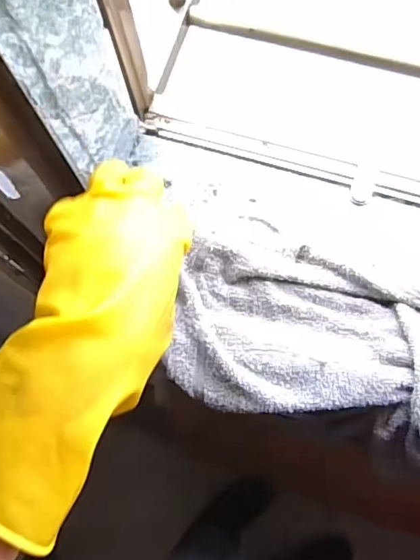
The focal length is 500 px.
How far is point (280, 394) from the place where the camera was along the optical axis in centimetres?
34.9

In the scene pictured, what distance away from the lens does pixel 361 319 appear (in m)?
0.39

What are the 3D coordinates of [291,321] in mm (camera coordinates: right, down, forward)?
(67, 35, 395)

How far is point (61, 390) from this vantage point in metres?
0.26

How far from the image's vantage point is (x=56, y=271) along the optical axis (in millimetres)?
280

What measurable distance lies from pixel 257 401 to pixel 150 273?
13.7 centimetres

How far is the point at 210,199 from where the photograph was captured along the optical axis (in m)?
0.44

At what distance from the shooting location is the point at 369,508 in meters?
1.45

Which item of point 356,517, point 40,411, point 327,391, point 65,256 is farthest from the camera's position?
point 356,517

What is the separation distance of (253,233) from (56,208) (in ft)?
0.58

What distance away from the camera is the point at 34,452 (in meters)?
0.26

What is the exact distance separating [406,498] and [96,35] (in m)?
1.47

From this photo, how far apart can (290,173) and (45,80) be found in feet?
0.74

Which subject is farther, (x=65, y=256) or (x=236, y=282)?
(x=236, y=282)

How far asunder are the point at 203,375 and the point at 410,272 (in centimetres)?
19.3

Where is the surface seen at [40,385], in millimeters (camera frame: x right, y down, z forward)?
(-86, 56, 257)

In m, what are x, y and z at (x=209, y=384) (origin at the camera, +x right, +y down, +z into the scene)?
(0.000, 0.080, 0.367)

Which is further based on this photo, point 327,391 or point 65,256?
point 327,391

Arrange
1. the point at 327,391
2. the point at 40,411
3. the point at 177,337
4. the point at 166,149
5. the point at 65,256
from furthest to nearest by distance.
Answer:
the point at 166,149 > the point at 177,337 > the point at 327,391 > the point at 65,256 > the point at 40,411

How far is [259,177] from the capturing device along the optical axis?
17.85 inches

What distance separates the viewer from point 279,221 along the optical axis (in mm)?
430

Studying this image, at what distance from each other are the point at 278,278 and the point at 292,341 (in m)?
0.06

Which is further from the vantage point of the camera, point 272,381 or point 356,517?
point 356,517
